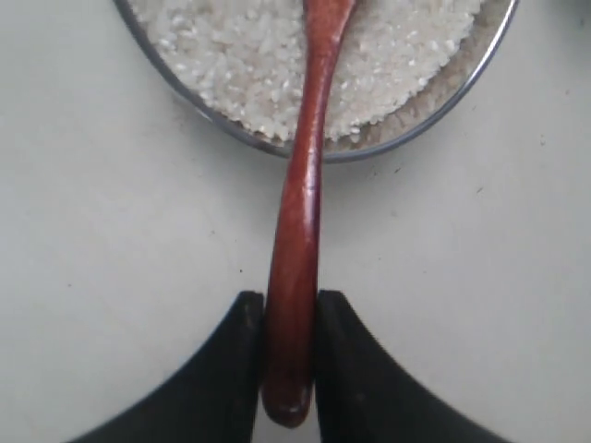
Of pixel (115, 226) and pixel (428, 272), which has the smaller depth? pixel (115, 226)
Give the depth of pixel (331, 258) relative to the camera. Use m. about 0.245 meters
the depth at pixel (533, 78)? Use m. about 0.267 meters
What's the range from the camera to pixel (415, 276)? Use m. about 0.277 meters
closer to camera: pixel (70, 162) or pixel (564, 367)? pixel (70, 162)
